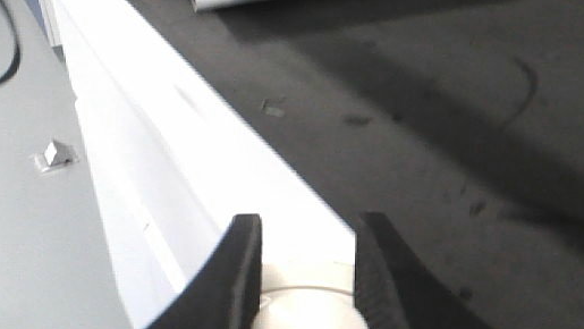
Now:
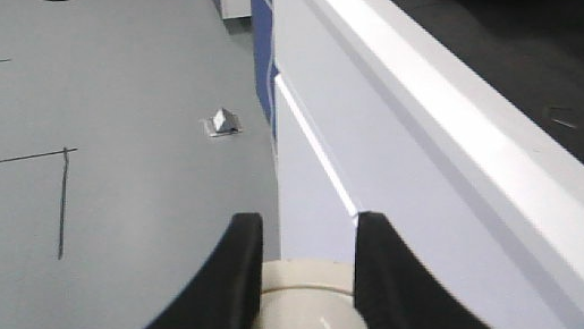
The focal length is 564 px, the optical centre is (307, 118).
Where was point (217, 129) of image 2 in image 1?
[49, 163]
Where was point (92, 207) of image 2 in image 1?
out of view
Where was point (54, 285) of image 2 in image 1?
out of view
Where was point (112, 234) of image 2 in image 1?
out of view
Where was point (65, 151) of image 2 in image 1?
out of view
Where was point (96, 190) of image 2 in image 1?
out of view
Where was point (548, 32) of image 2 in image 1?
[288, 34]
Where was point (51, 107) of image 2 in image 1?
out of view
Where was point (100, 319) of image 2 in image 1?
out of view
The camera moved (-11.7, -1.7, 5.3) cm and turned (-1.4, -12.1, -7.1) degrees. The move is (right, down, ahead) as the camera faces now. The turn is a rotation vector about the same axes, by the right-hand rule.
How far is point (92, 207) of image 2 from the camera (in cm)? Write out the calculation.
Match in image 1: out of view, so can't triangulate
Depth by eye ≈ 146.0 cm
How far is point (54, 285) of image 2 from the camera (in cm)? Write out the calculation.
Match in image 1: out of view, so can't triangulate
Depth by eye ≈ 123.8 cm
